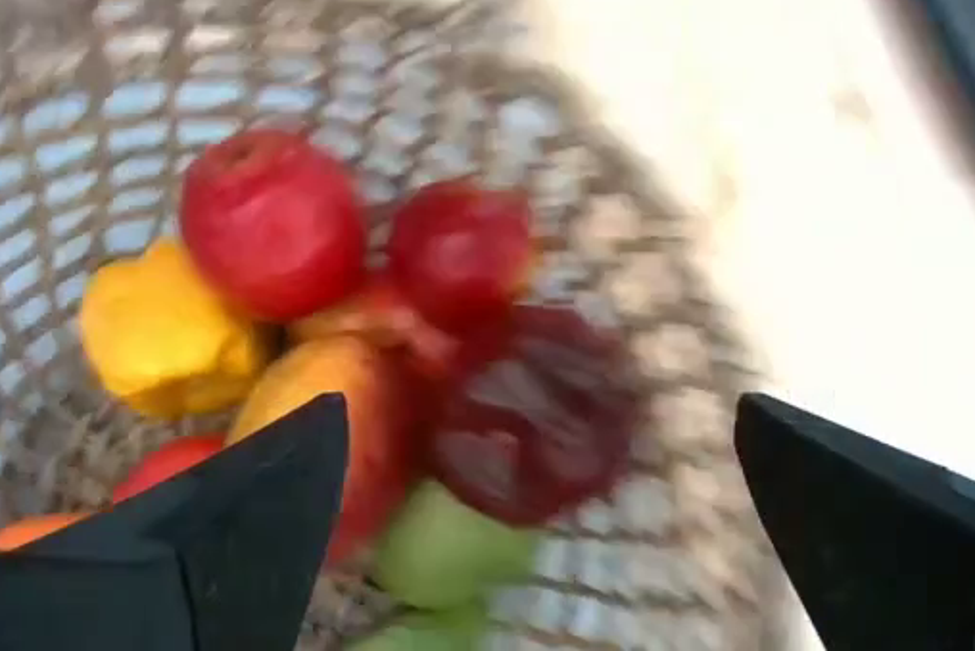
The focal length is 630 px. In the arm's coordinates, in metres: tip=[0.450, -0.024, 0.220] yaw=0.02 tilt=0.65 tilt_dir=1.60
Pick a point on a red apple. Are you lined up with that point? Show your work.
Red apple: at (273, 217)
Spot straight below the gripper: (530, 453)
Error right in the image ≈ -0.095 m
Error up in the image ≈ 0.087 m
Image right, in the arm's axes = (cos(yaw), sin(yaw)) = (cos(0.02), sin(0.02)) = (1.000, 0.020)
Image up, in the arm's axes = (-sin(yaw), cos(yaw)) = (-0.020, 1.000)
Move = error right × image right + error up × image up = -0.095 × (1.000, 0.020) + 0.087 × (-0.020, 1.000) = (-0.097, 0.085) m
Target = tip + move = (0.450, -0.024) + (-0.097, 0.085) = (0.353, 0.061) m
Distance to move = √((-0.097)² + 0.085²) = 0.129 m
Lined up (within 0.02 m)? 0.129 ≥ 0.02, so no
